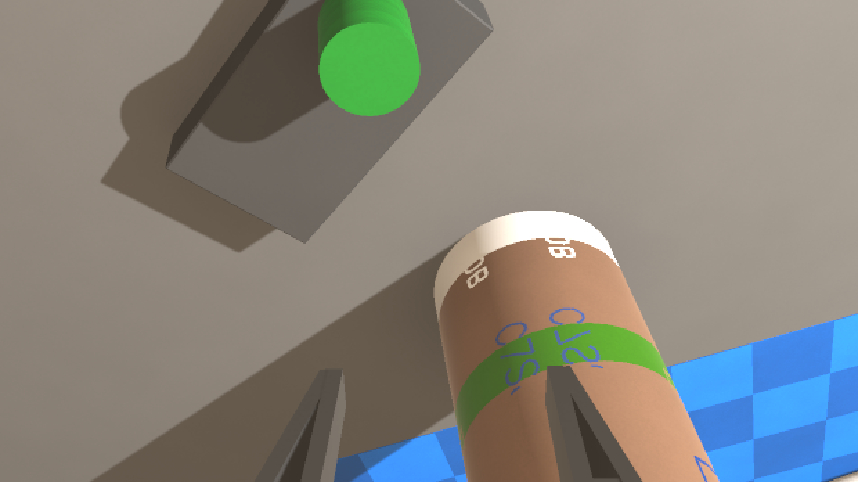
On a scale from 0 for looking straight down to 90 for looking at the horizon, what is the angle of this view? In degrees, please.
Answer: 38
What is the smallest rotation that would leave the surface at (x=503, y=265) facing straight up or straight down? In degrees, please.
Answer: 90
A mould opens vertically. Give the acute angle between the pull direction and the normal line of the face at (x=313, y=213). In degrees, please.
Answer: 0
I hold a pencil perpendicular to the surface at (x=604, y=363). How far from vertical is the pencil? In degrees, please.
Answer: 90
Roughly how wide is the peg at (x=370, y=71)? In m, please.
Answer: 0.02
